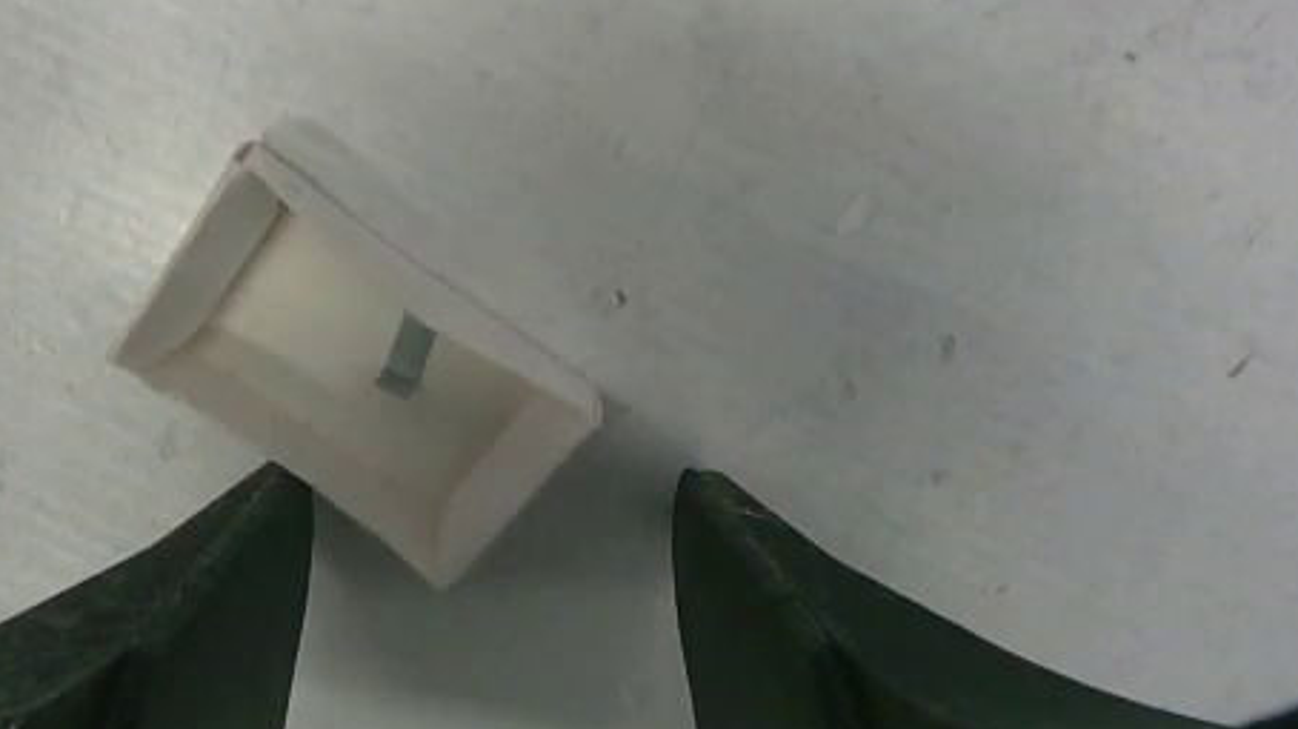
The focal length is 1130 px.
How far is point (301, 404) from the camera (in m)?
0.148
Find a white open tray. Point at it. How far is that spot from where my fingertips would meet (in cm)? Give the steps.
Where the fingertips would meet: pixel (489, 492), depth ≈ 14.9 cm
White open tray: pixel (361, 355), depth ≈ 14.4 cm
Ahead = object depth − fingertip depth = 14.4 − 14.9 = -0.5 cm
Right of the fingertips ≈ -1.6 cm
Down from the fingertips ≈ -1.8 cm
Distance = √(ahead² + right² + down²) = √((-0.5)² + (-1.6)² + (-1.8)²) = 2.5 cm
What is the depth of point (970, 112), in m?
0.134
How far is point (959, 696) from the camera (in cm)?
7.5
